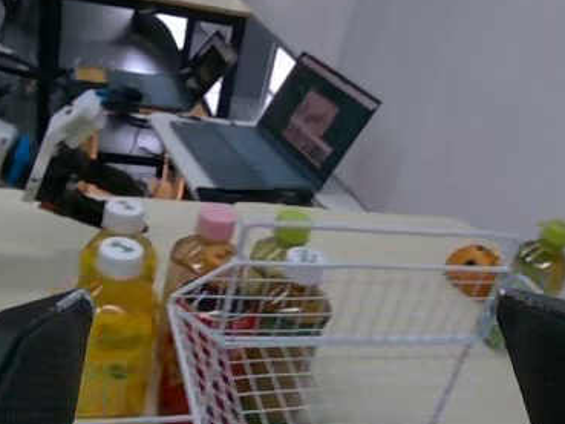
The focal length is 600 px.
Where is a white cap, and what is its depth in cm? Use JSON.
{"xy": [118, 254], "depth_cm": 39.0}
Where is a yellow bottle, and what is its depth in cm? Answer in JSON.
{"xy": [118, 365], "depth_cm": 41.5}
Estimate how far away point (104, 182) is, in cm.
57.4
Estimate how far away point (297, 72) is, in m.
1.300
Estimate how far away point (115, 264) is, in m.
0.389
